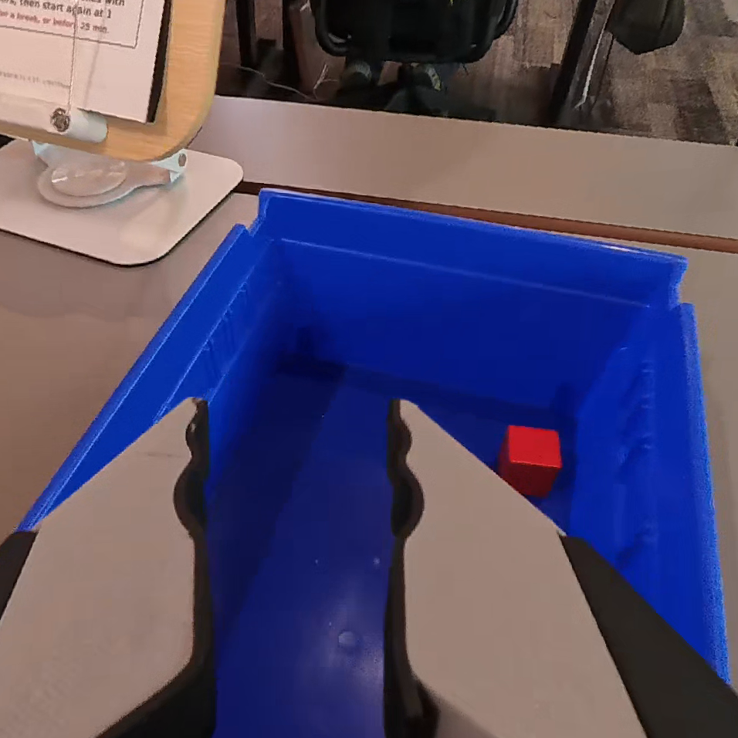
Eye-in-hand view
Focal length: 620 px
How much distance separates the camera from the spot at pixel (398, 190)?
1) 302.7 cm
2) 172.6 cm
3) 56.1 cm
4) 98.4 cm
3
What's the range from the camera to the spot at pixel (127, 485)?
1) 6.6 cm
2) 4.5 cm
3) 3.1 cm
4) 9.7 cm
4
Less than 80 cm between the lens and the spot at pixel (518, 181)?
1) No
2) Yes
2
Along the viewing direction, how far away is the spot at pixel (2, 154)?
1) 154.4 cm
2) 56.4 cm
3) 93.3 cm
2
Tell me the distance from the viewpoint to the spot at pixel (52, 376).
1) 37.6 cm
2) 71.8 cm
1
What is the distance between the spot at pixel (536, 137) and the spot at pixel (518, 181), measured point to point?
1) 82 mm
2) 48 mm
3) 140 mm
1
